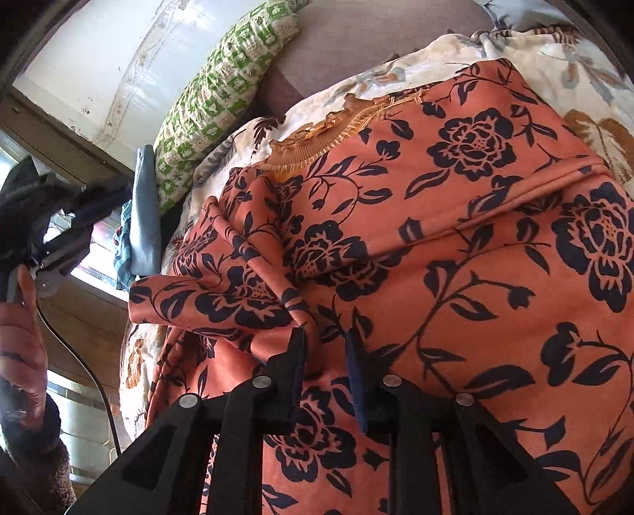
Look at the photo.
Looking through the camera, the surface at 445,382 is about 8.3 centimeters away.
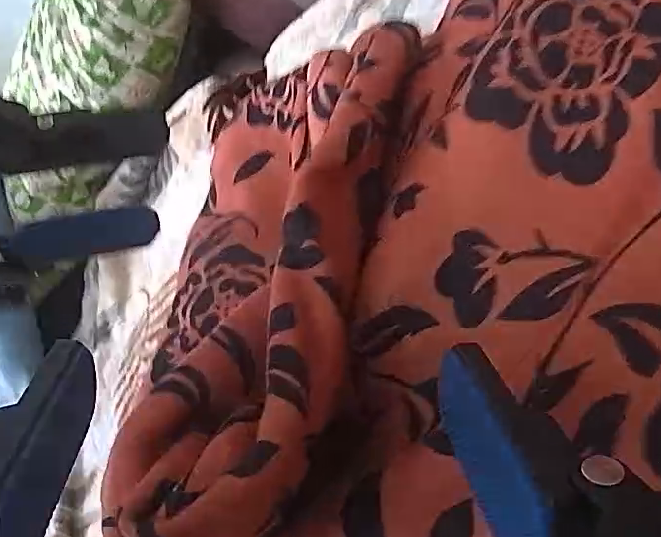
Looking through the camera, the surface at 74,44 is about 50.6 centimeters away.
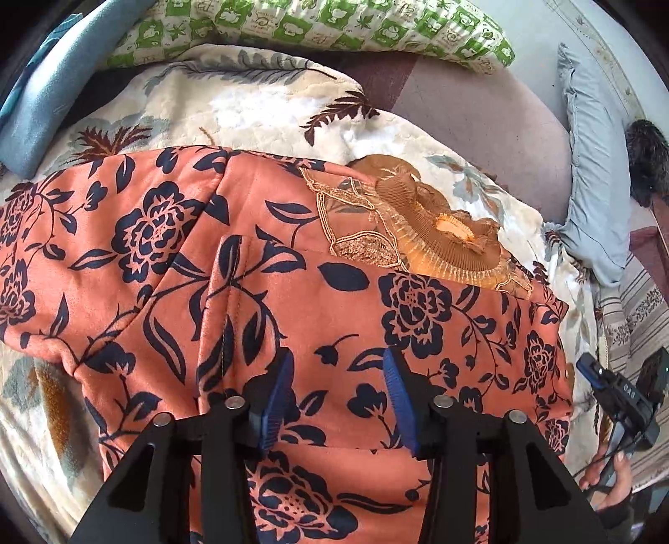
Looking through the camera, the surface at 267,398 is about 7.9 centimeters away.
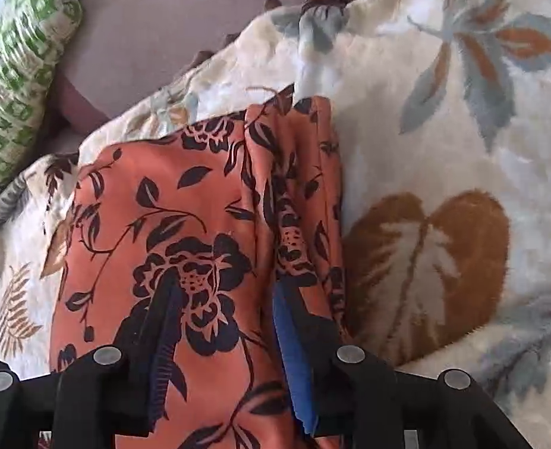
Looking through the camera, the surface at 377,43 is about 26.9 centimeters away.
